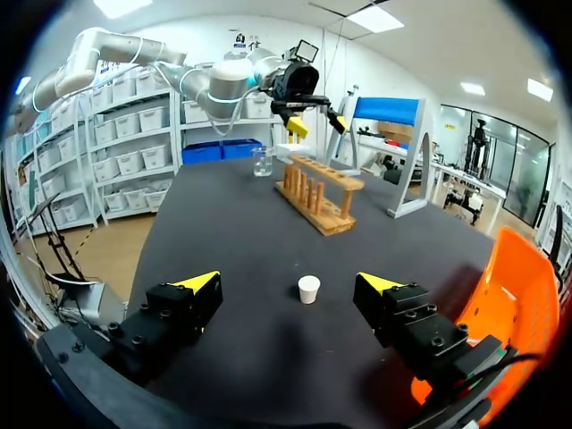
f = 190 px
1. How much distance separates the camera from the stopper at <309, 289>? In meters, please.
0.171 meters
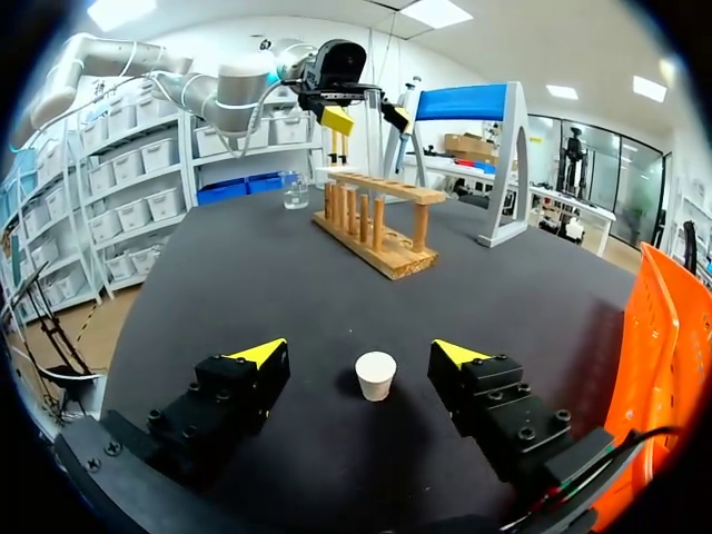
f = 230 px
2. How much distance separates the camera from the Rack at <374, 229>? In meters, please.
0.259 meters
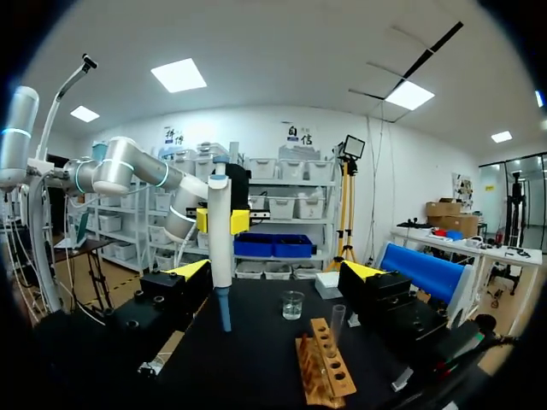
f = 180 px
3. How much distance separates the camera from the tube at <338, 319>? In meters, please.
0.229 meters
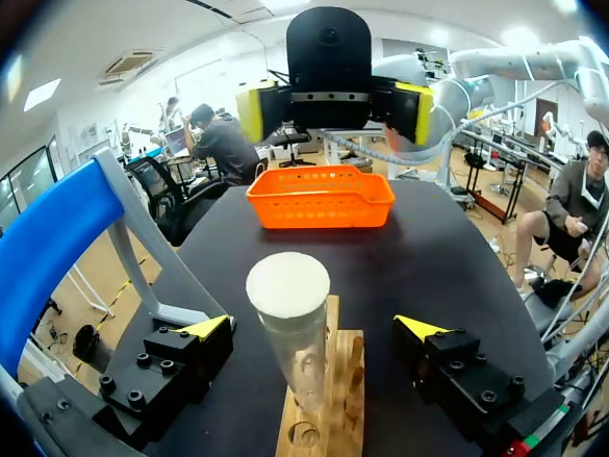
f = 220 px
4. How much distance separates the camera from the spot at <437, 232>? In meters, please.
0.407 meters
